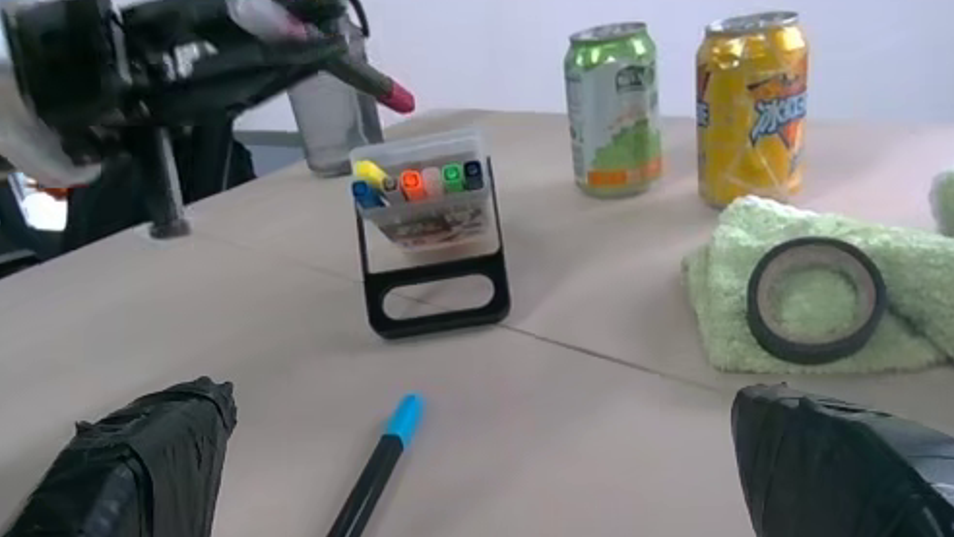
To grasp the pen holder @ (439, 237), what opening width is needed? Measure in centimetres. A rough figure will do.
8 cm

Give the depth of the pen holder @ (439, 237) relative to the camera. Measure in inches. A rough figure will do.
16 in

